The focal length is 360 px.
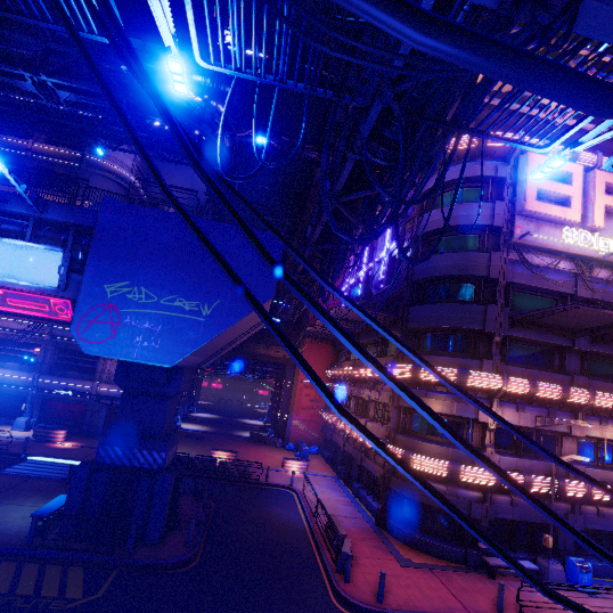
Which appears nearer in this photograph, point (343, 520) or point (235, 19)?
point (235, 19)

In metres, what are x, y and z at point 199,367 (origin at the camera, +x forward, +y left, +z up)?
(21.73, 6.41, -3.71)

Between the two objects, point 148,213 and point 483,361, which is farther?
point 483,361

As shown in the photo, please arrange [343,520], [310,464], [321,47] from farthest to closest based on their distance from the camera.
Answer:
[310,464] → [343,520] → [321,47]

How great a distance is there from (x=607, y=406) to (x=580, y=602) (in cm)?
942

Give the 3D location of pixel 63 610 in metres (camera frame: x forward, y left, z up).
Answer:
(10.48, 7.31, -9.13)

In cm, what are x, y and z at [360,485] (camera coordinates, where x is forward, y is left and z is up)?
(2567, -388, -1298)

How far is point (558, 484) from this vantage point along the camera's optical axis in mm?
17754

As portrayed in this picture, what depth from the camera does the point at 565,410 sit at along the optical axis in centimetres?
1964

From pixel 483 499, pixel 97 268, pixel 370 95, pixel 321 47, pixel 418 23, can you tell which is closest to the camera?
pixel 418 23

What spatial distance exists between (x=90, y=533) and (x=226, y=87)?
5178 centimetres

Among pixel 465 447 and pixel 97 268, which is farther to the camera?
pixel 97 268

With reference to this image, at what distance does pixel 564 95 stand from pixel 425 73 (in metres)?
1.85

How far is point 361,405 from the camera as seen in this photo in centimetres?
2892

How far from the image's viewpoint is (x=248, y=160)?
67.3 ft

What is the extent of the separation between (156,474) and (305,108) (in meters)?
15.6

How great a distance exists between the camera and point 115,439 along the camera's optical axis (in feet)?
52.0

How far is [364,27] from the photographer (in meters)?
5.15

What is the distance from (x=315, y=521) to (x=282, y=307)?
1873 centimetres

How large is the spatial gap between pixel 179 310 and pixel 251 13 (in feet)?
34.1

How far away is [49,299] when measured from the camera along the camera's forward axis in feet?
46.5

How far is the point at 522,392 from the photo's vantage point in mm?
18578

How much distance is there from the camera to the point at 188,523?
1718 cm
